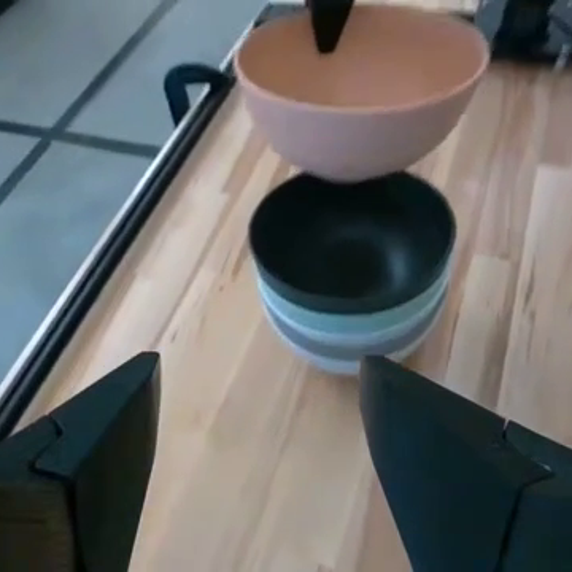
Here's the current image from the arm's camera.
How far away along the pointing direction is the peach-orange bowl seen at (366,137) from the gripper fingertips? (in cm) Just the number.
19.5

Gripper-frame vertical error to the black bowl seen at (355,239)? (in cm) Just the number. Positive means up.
-4.8

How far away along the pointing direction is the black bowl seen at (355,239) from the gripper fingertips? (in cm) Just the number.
31.0

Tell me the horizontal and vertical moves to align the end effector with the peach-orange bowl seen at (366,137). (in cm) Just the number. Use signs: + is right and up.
(6.7, 3.8)

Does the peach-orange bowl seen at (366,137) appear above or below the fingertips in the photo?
above

